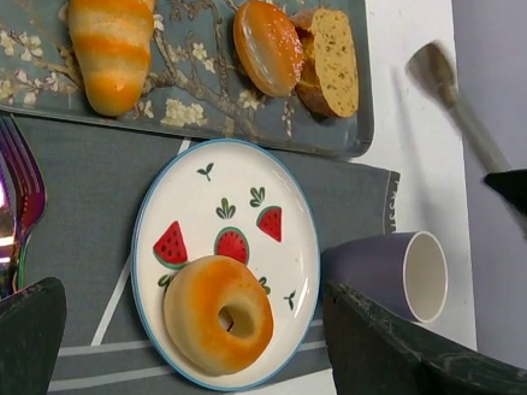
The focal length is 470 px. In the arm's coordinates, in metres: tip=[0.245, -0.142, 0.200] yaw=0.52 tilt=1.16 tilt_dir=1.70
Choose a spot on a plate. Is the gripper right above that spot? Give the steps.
Plate: pixel (195, 201)
Going straight down, the gripper lands at: (2, 293)
Gap right in the picture ~ 0.142 m
Gap up in the picture ~ 0.075 m
Picture right, in the arm's axes = (cos(yaw), sin(yaw)) = (cos(0.52), sin(0.52)) = (0.868, 0.497)
Picture up, in the arm's axes = (-sin(yaw), cos(yaw)) = (-0.497, 0.868)
Move = gap right * picture right + gap up * picture up = 0.142 * (0.868, 0.497) + 0.075 * (-0.497, 0.868) = (0.086, 0.136) m
New position = tip + move = (0.245, -0.142) + (0.086, 0.136) = (0.331, -0.006) m
Length of the move = sqrt(0.086**2 + 0.136**2) = 0.161 m
Lined up (within 0.02 m)? 0.161 >= 0.02, so no
